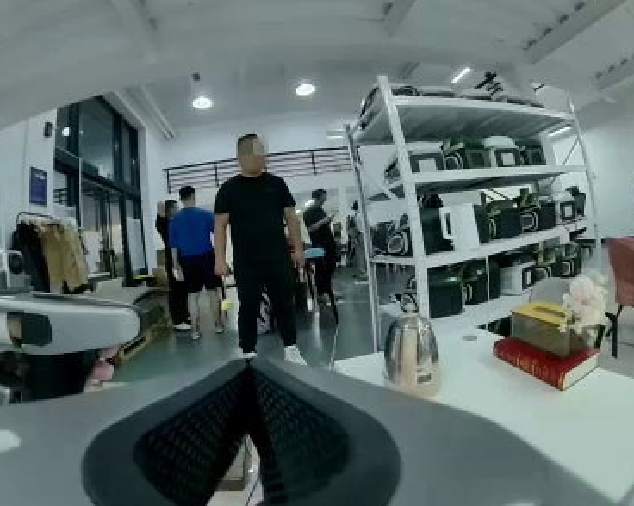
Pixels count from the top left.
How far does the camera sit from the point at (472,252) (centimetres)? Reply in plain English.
The distance between the lens and the point at (472,252) is 136 centimeters.

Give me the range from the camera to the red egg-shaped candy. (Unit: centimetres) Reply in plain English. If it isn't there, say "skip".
skip

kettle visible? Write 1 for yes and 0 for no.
1

